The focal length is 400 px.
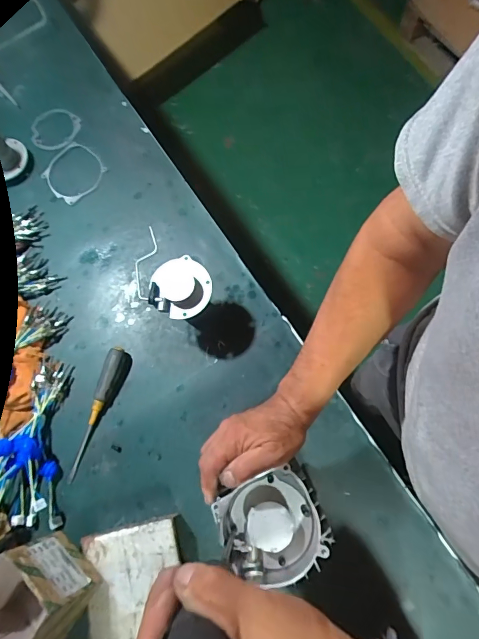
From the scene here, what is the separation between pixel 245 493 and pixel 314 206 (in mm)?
1234

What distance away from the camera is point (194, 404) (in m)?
0.684

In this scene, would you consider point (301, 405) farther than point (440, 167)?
Yes

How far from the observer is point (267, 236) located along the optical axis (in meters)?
1.566

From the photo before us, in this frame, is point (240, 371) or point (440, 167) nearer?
point (440, 167)

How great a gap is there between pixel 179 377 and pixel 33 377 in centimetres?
24.8

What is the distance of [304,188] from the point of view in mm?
1549

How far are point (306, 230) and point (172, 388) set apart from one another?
1.002 metres

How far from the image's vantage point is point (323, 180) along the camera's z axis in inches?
58.52

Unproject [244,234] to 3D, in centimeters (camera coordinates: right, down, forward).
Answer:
(1.9, -33.4, 158.5)

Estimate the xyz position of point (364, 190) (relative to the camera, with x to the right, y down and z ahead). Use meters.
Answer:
(0.450, -0.465, 1.453)

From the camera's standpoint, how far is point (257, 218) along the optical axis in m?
1.566

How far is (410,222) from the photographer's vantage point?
0.342 meters

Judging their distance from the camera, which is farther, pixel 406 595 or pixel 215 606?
pixel 406 595

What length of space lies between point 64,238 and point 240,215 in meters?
0.900

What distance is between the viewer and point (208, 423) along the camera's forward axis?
67.3 cm

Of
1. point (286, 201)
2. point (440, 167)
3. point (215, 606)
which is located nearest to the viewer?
point (215, 606)

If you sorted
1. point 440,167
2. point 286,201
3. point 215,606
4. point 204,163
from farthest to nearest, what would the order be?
1. point 204,163
2. point 286,201
3. point 440,167
4. point 215,606

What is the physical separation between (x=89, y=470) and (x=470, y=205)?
656mm

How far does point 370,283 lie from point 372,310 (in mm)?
28

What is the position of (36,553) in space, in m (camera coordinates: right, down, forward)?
(-0.271, 0.312, 0.539)

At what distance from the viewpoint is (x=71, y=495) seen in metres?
0.660

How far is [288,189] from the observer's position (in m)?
1.609
